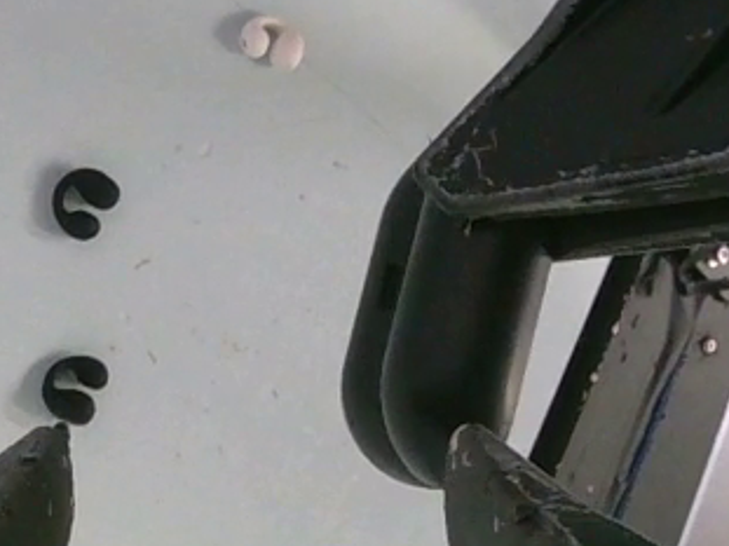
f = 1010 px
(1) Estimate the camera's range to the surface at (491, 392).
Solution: 0.166 metres
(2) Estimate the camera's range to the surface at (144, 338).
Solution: 0.398 metres
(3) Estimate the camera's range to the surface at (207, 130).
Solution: 0.419 metres
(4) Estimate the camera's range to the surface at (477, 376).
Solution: 0.165 metres
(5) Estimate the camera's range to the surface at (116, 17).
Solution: 0.394 metres
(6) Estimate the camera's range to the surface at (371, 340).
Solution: 0.175 metres
